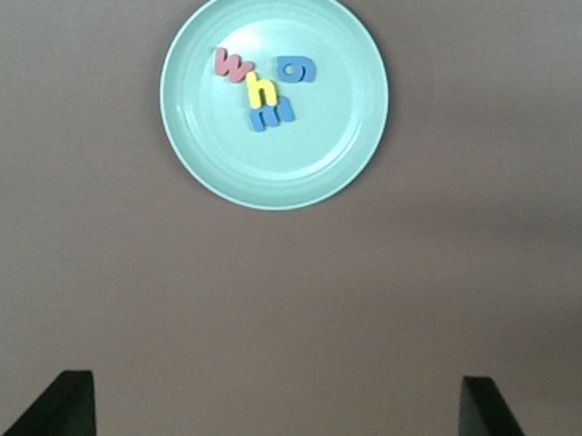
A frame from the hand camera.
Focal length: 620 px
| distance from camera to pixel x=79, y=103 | 0.57m |
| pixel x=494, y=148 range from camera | 0.57m |
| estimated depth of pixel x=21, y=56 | 0.56m |
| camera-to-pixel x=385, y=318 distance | 0.62m |
